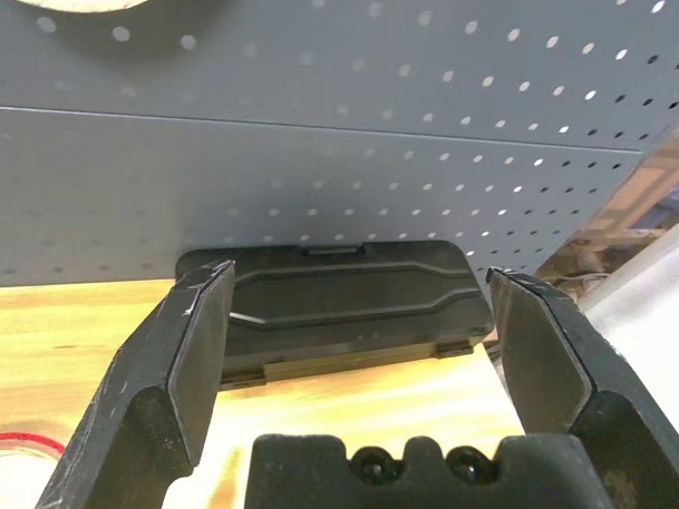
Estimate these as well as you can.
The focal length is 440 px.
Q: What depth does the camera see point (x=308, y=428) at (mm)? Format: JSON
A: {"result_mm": 251}
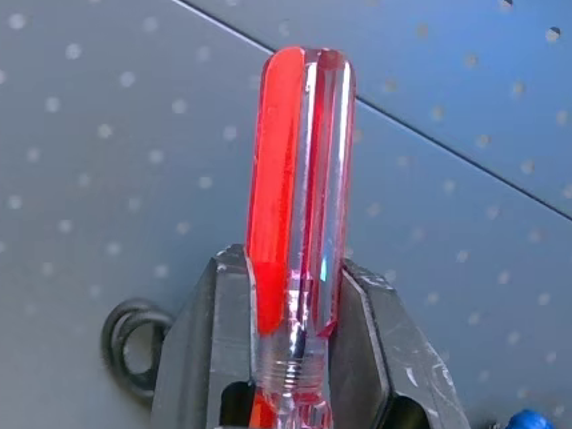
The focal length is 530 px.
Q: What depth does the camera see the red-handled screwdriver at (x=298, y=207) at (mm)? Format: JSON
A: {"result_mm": 117}
